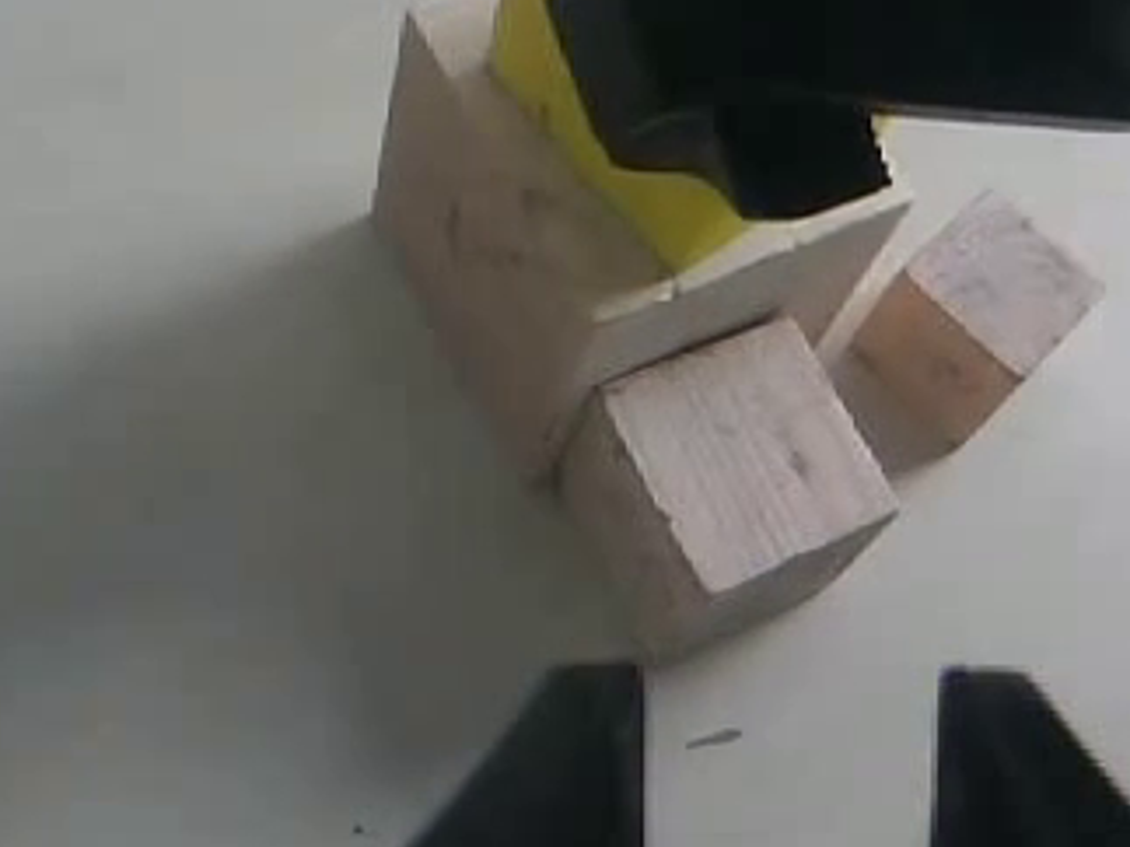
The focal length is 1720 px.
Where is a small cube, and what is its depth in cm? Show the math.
Location: (722, 484)
Opposite edges: (594, 552), (848, 418)
Size in the image = √((848 - 594)² + (552 - 418)²) = 287 px
Physical size ≈ 6.5 cm
Depth = focal length · physical size / size in the image = 1720 · 6.5 / 287 = 39.0 cm
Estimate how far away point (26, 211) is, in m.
0.39
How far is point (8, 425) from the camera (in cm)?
36.9
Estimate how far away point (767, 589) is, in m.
0.37
